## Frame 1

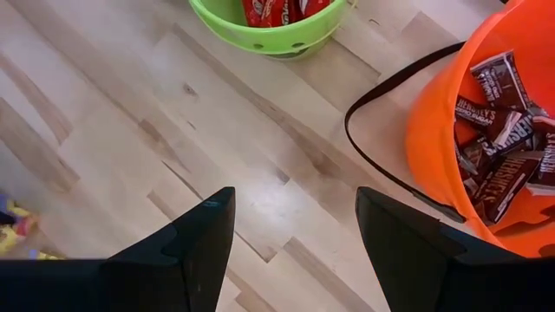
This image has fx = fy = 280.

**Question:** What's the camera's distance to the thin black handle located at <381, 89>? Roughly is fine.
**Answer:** 29 centimetres

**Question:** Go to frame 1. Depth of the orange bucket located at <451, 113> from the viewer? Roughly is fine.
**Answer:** 16 centimetres

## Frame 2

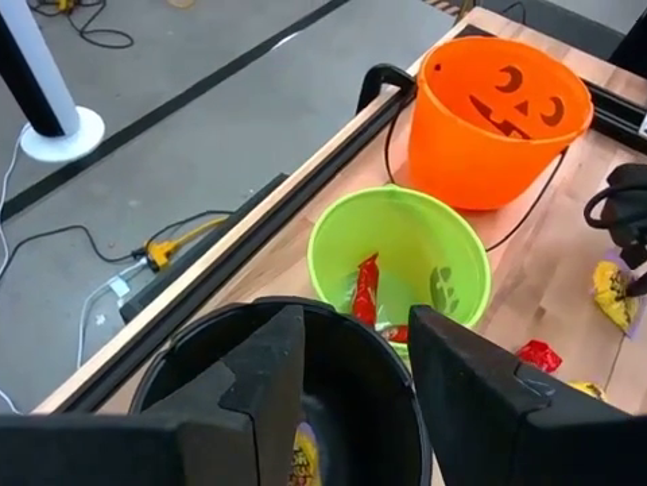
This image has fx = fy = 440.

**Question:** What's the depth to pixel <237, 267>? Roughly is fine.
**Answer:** 46 centimetres

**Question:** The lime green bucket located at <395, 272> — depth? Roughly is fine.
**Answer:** 46 centimetres

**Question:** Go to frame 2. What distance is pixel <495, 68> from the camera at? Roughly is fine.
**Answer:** 52 centimetres

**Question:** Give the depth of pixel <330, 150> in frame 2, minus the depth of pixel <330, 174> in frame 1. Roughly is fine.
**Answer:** 25 centimetres

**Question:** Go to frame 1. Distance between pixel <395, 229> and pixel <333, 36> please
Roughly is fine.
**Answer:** 27 centimetres

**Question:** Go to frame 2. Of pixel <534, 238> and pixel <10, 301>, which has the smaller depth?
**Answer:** Pixel <534, 238>

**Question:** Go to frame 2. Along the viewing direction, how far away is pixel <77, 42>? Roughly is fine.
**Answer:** 201 centimetres

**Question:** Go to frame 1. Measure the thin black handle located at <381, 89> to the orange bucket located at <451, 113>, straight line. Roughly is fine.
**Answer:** 14 centimetres

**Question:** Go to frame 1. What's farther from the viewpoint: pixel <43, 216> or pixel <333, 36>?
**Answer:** Pixel <43, 216>

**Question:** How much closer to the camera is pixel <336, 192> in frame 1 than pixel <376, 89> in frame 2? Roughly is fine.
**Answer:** 33 centimetres

